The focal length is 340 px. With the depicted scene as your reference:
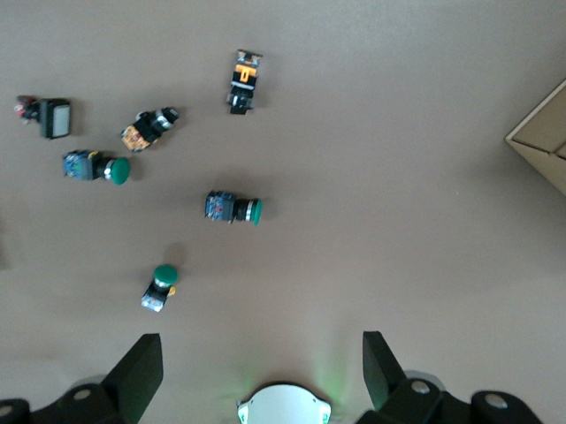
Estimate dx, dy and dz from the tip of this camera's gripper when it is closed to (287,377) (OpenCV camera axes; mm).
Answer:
(16, 263, 505)

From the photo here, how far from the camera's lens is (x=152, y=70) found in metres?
0.437

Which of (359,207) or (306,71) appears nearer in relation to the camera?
(306,71)

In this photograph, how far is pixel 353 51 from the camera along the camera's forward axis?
0.424 meters

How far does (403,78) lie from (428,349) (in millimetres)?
482

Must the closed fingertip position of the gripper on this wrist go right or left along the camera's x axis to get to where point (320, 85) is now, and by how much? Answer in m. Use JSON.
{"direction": "right", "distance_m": 0.057}

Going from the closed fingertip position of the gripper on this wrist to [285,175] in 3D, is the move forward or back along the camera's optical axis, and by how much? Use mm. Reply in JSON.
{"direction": "forward", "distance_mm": 330}

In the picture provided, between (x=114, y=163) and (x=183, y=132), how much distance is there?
0.336 ft

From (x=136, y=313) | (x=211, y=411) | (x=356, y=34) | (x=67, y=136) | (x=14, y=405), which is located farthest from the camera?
(x=211, y=411)

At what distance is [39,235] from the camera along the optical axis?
0.544 metres

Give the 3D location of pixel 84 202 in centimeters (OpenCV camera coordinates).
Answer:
(-30.6, -1.6, 51.8)

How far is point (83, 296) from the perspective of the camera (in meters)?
0.595

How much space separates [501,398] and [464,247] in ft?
1.636

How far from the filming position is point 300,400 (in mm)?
655

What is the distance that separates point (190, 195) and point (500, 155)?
448 millimetres

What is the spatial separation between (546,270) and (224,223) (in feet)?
1.730

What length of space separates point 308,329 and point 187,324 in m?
0.219

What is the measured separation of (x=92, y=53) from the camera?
1.410ft

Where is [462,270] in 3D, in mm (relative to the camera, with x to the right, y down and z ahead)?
(291, 94, 557)

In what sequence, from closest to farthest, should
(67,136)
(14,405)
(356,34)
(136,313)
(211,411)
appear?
(14,405), (356,34), (67,136), (136,313), (211,411)

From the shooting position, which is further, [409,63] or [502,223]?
[502,223]

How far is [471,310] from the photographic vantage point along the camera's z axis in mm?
591

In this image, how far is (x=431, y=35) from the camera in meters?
0.415

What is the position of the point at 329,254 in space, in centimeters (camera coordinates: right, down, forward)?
(7.1, 6.6, 54.9)

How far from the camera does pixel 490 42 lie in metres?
0.416

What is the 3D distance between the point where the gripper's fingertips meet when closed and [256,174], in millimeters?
352
